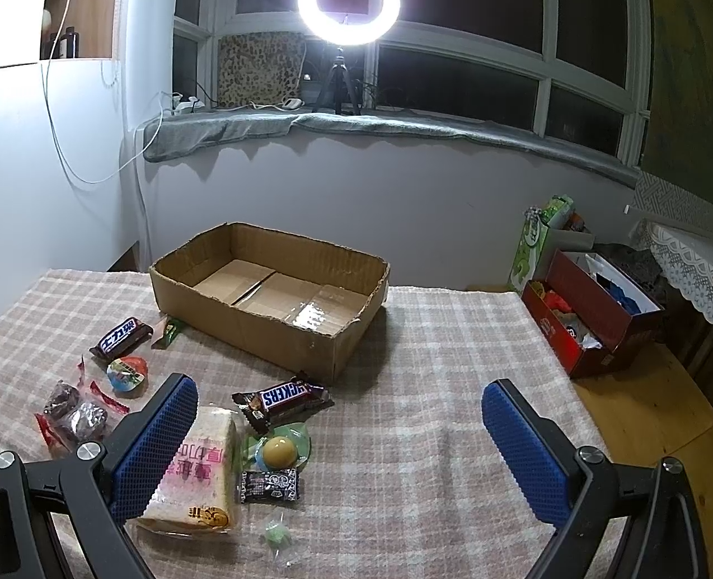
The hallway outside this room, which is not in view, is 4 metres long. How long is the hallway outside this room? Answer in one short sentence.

The hallway is 4 metres long.

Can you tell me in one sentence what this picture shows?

A gripper with blue pads reaches over a checked cloth scattered with packaged snacks and a cardboard box, with windows and a ring light behind.

How far back from the lens is the surface at [478, 531]? Answer in m. Round it. Return JSON.

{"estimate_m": 0.20}

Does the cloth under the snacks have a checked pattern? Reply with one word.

Yes

Which of the red box at [593, 319] or the yellow ball sweet at [278, 452] is the shorter distance from the camera? Return JSON.

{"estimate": "yellow ball sweet"}

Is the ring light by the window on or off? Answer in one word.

On

